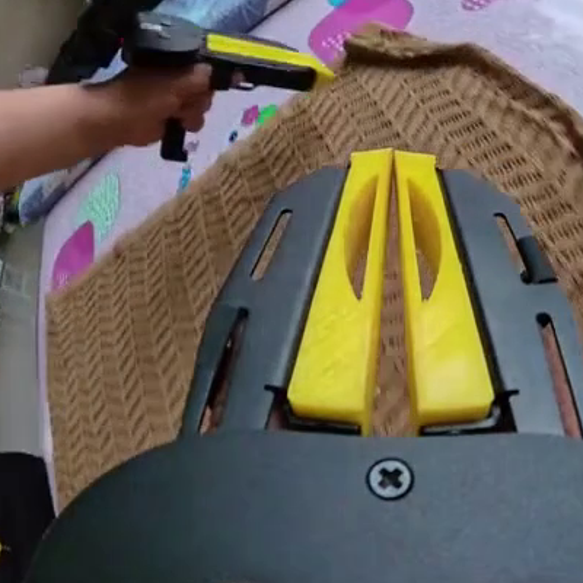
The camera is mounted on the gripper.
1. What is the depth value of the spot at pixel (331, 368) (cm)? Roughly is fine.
7
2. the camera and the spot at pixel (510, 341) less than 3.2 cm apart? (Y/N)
N
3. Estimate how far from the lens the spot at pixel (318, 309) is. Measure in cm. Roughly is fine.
8
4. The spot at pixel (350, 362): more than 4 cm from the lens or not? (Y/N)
Y
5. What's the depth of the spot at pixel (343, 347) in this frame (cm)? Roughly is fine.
7
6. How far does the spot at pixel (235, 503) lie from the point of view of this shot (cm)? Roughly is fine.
5
